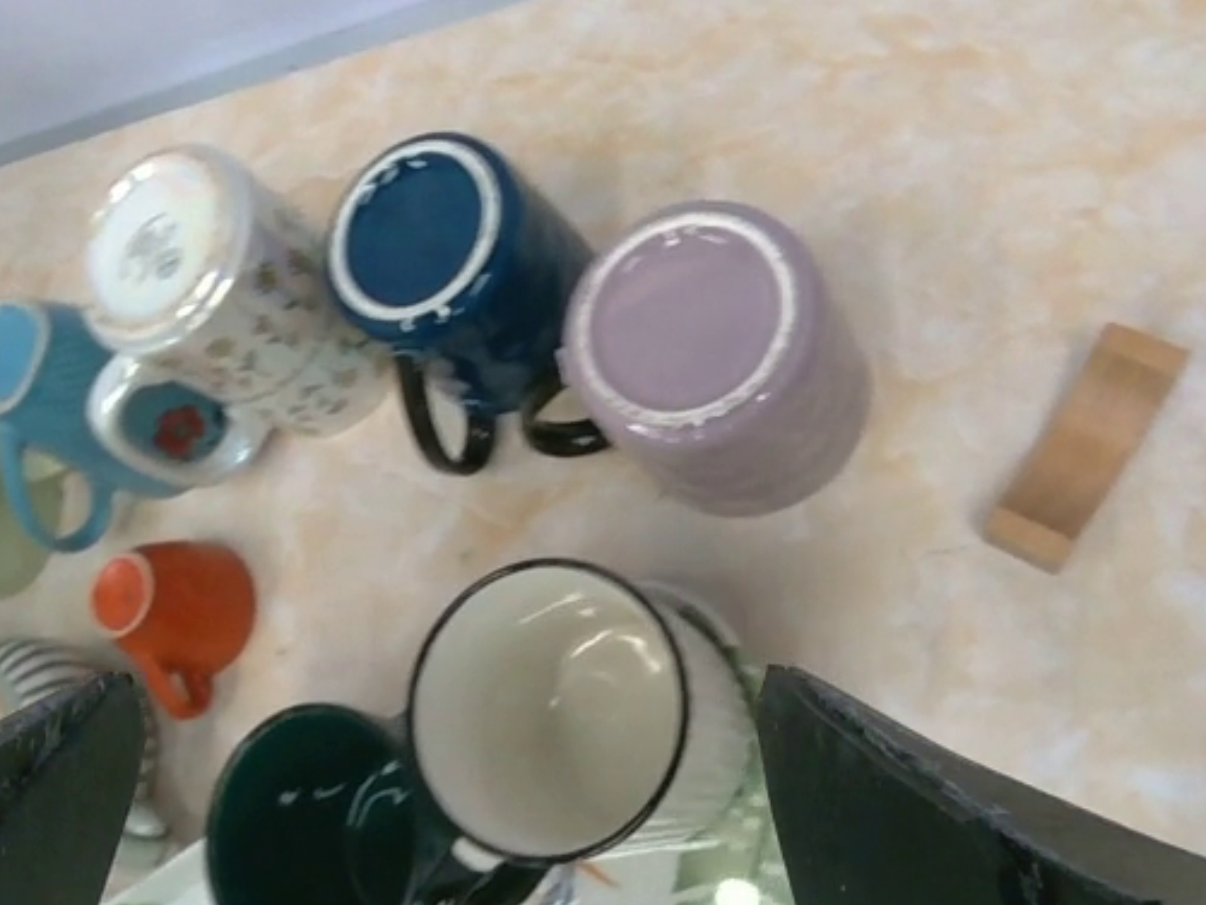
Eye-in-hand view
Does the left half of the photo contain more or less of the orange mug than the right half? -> More
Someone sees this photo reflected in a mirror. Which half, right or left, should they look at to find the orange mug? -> Right
